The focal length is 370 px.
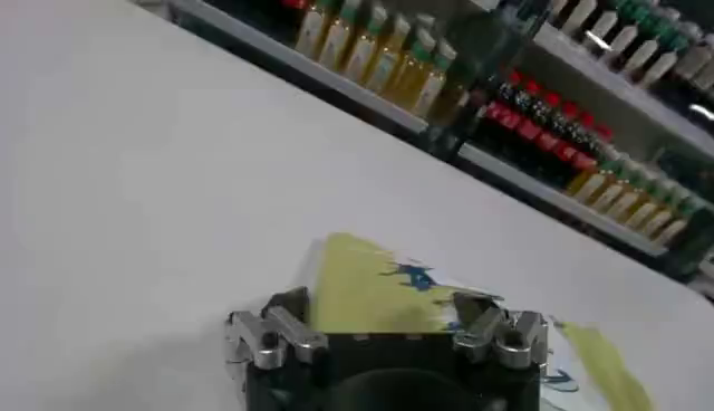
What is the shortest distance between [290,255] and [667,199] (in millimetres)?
1469

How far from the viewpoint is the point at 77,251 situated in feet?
0.598

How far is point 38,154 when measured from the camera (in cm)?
22.0

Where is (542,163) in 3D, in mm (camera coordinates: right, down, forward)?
(594, -150, 1179)

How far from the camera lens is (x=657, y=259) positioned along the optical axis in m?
1.345

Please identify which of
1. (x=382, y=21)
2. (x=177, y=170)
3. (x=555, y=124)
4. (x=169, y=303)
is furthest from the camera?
(x=555, y=124)

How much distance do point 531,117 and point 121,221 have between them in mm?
1142

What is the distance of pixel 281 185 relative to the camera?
0.313m

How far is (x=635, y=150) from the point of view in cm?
120.1

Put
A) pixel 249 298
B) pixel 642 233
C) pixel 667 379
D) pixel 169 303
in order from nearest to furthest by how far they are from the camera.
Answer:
pixel 169 303 < pixel 249 298 < pixel 667 379 < pixel 642 233

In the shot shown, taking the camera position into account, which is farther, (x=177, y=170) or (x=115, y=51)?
(x=115, y=51)

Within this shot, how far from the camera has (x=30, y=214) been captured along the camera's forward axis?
0.186m

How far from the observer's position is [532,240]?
1.582 feet

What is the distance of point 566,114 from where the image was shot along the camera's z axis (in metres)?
1.103

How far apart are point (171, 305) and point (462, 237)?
294 mm

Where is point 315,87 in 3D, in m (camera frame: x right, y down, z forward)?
(-0.142, -0.403, 1.211)

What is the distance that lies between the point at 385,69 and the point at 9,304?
0.999 meters

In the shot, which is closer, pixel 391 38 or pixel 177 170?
pixel 177 170

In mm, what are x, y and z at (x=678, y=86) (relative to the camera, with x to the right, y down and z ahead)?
(960, -370, 1095)

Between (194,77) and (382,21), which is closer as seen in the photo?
(194,77)

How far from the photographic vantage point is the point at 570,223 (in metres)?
1.359

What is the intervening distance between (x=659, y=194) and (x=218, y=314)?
58.80 inches

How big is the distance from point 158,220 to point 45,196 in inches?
2.24
